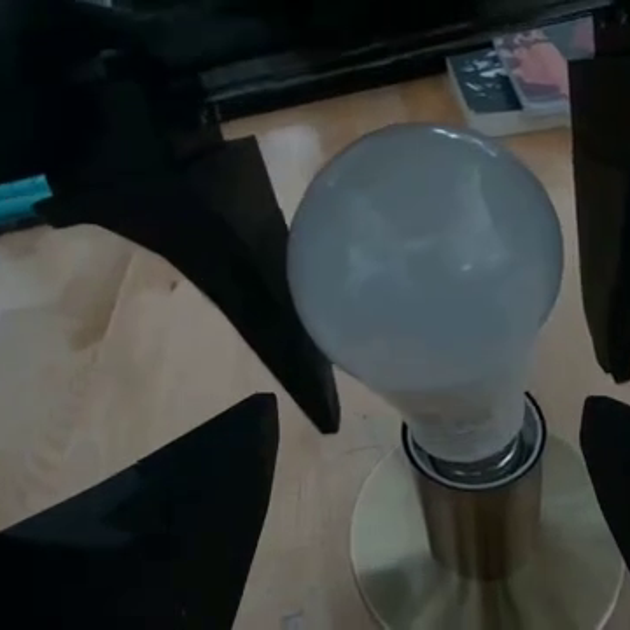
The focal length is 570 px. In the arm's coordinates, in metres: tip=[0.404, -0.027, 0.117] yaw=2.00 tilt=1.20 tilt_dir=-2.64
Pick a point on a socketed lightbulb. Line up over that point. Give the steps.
Socketed lightbulb: pixel (426, 265)
Going straight down, the gripper lands: below the image
Gap right in the image ≈ 0.004 m
Gap up in the image ≈ 0.018 m
Image right, in the arm's axes = (cos(yaw), sin(yaw)) = (cos(2.00), sin(2.00)) = (-0.416, 0.909)
Image up, in the arm's axes = (-sin(yaw), cos(yaw)) = (-0.909, -0.416)
Move = gap right × image right + gap up × image up = 0.004 × (-0.416, 0.909) + 0.018 × (-0.909, -0.416) = (-0.018, -0.004) m
Goal = tip + move = (0.404, -0.027) + (-0.018, -0.004) = (0.386, -0.031) m
Distance to move = √((-0.018)² + (-0.004)²) = 0.018 m
Lined up before moving (within 0.02 m)? 0.018 < 0.02, so yes
